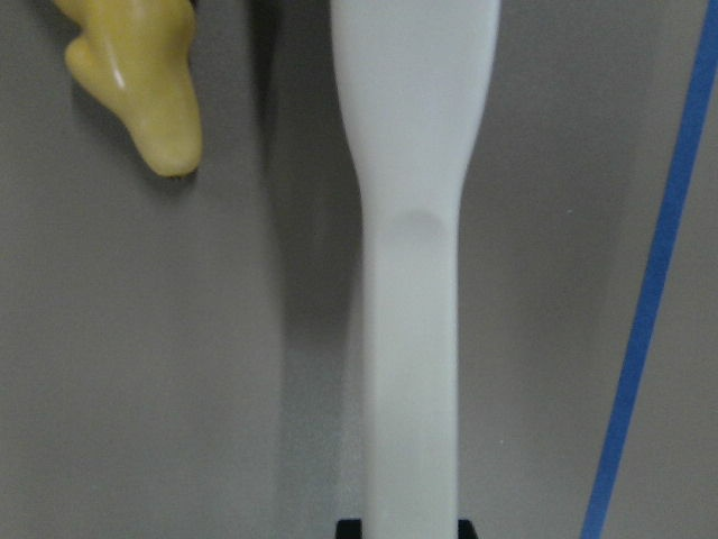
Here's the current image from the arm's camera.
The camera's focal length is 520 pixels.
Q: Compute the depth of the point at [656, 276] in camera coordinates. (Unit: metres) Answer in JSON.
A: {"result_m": 0.213}
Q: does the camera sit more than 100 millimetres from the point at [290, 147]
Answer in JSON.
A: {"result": true}
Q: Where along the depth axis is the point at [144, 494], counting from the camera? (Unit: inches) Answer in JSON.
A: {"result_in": 8.1}
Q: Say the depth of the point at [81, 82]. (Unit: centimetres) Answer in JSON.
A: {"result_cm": 15.2}
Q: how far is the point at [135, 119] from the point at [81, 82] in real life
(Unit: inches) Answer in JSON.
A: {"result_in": 0.7}
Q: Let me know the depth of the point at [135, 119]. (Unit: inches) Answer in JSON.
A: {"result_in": 6.0}
